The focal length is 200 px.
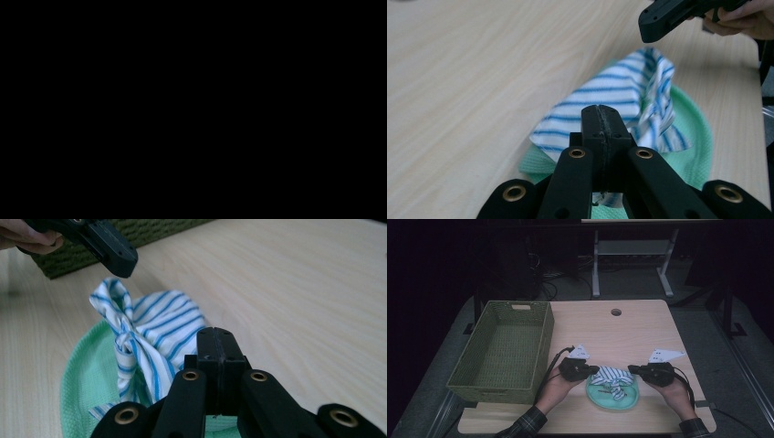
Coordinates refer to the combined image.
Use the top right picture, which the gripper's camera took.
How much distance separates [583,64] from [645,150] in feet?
0.644

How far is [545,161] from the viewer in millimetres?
170

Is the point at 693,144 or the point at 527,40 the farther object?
the point at 527,40

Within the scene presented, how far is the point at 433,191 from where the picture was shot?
0.501 ft

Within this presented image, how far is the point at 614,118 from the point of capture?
9.2cm

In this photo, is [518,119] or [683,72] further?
[683,72]

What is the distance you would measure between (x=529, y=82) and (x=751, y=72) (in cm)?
32.1

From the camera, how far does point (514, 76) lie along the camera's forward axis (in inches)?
8.95

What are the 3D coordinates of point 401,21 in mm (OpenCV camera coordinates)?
(-232, -115, 256)

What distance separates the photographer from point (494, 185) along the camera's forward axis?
0.161m

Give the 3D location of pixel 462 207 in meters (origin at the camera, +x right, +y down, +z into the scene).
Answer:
(-0.090, 0.074, 0.149)

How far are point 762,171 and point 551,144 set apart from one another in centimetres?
21.7

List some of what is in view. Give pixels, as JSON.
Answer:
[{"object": "striped cloth", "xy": [615, 98]}]

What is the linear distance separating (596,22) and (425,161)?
27.9cm

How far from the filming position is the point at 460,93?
0.205 metres

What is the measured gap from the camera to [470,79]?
0.217 m

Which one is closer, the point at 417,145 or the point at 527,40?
the point at 417,145

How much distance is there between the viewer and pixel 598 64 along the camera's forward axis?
10.14 inches
